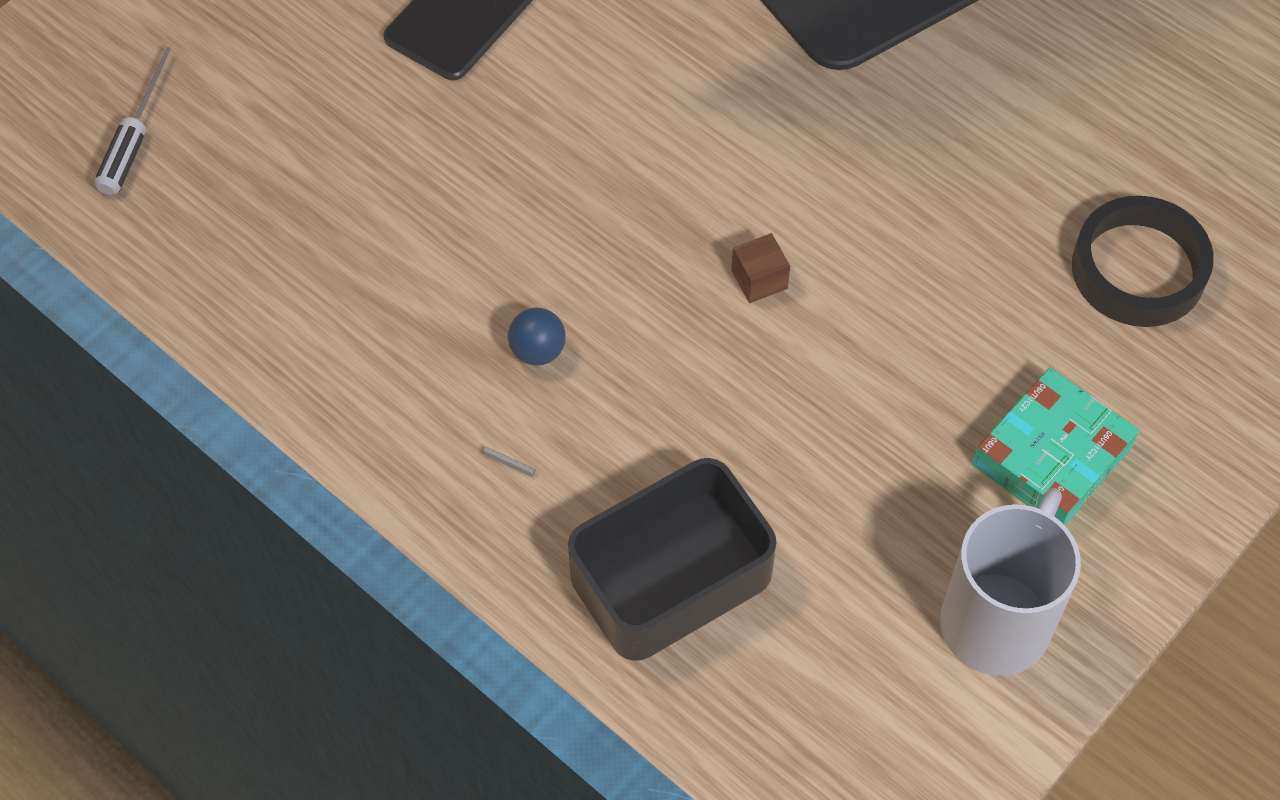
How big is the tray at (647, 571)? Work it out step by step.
Physical size ≈ 12.6 cm
Edge pixels: (586, 607), (756, 508)
Size in the image = √((756 - 586)² + (607 - 508)²) = 197 px
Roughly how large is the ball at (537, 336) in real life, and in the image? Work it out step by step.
Physical size ≈ 3.9 cm
Edge pixels: (511, 324), (562, 349)
Size in the image = √((562 - 511)² + (349 - 324)²) = 57 px
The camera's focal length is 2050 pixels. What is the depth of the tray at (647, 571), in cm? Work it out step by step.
Distance from the camera = focal length × physical size / size in the image = 2050 × 12.6 / 197 = 131.1 cm
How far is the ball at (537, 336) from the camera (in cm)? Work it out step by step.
Distance from the camera = focal length × physical size / size in the image = 2050 × 3.9 / 57 = 140.3 cm
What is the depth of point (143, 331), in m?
1.434
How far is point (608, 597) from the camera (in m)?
1.333
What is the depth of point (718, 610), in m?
1.319
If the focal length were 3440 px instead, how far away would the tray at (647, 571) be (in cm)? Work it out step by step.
Distance from the camera = focal length × physical size / size in the image = 3440 × 12.6 / 197 = 220.0 cm
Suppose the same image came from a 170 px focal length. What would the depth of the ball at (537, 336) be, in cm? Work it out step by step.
Distance from the camera = focal length × physical size / size in the image = 170 × 3.9 / 57 = 11.6 cm
